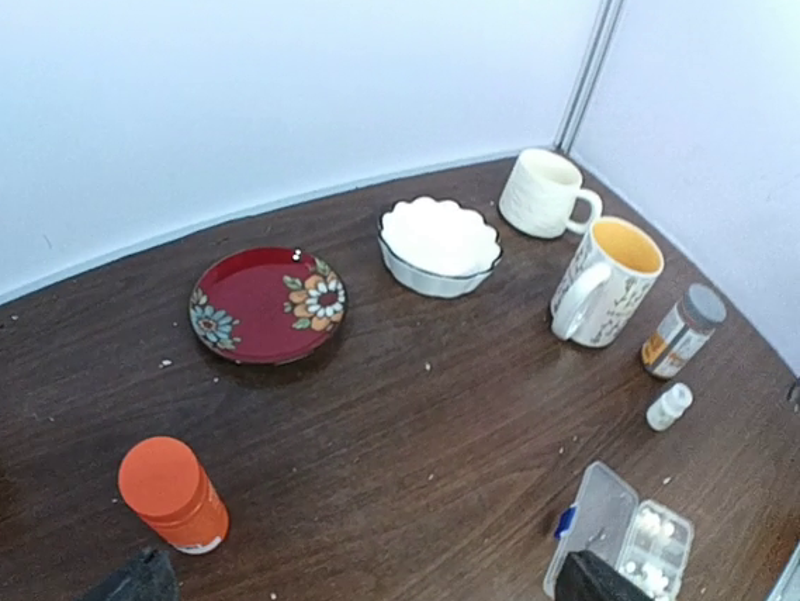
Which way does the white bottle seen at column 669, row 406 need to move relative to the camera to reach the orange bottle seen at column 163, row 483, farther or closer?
closer

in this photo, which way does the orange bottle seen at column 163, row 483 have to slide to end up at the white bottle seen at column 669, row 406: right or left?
right

